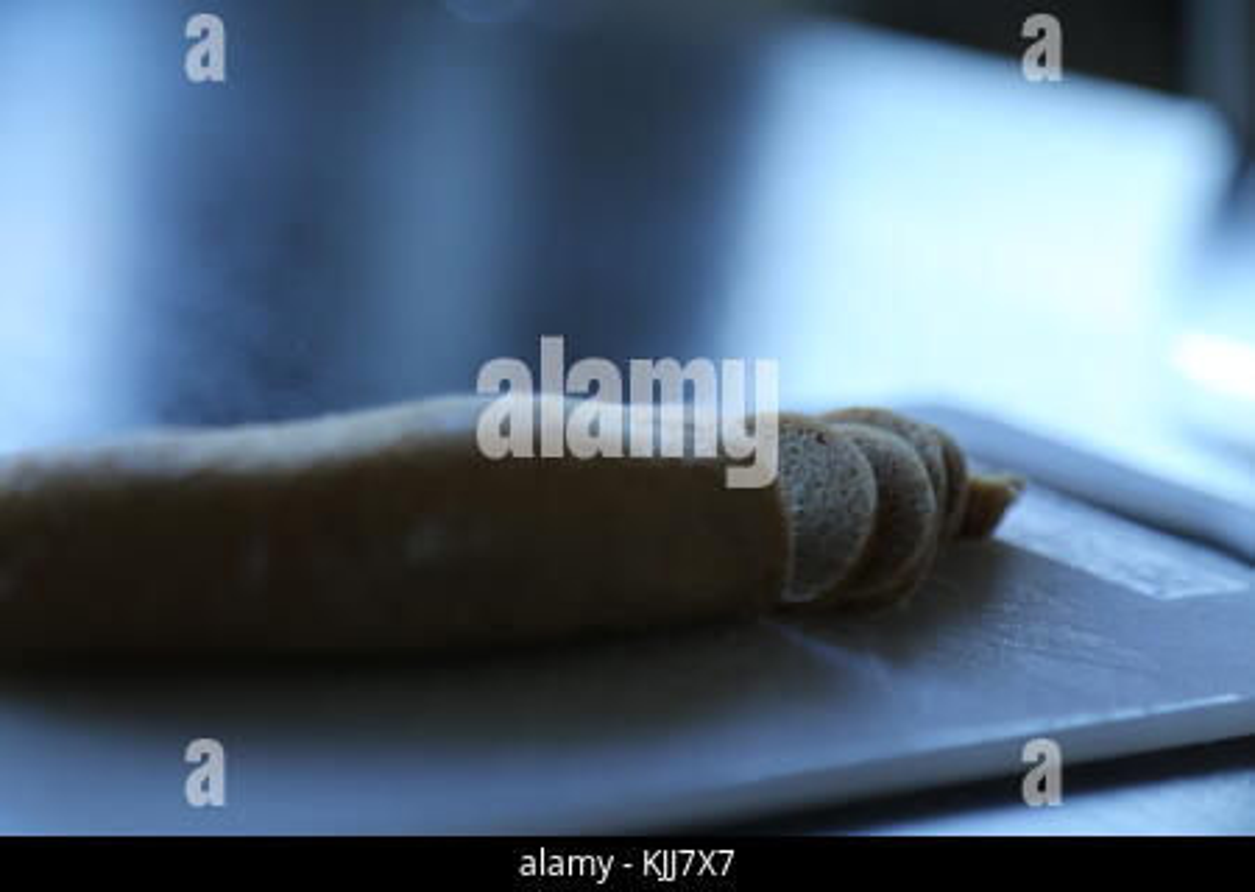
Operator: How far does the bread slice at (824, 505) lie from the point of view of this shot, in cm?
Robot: Roughly 109.1 centimetres
